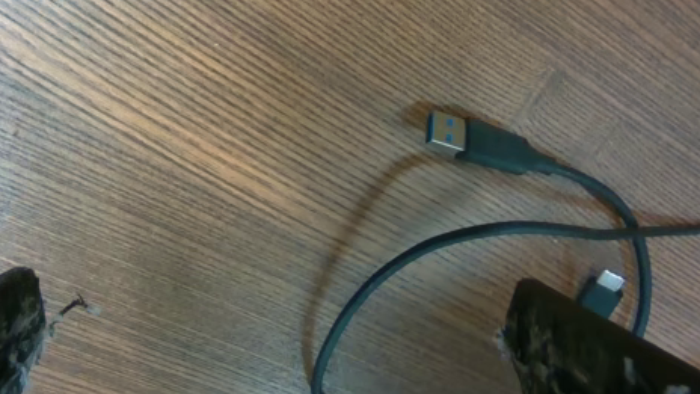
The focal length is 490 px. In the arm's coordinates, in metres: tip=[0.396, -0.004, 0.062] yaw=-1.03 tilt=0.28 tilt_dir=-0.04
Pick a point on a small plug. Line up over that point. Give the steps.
Small plug: pixel (607, 292)
Going straight down, the gripper lands at: (244, 179)
Offset right in the image ≈ 0.151 m
Offset up in the image ≈ -0.056 m
Image right, in the arm's axes = (cos(yaw), sin(yaw)) = (cos(-1.03), sin(-1.03)) = (0.515, -0.857)
Image up, in the arm's axes = (-sin(yaw), cos(yaw)) = (0.857, 0.515)
Move = offset right · image right + offset up · image up = 0.151 · (0.515, -0.857) + (-0.056) · (0.857, 0.515) = (0.030, -0.158) m
New position = tip + move = (0.396, -0.004) + (0.030, -0.158) = (0.426, -0.162) m
Distance to move = √(0.030² + (-0.158)²) = 0.161 m
Lined up already (within 0.02 m)? 0.161 ≥ 0.02, so no
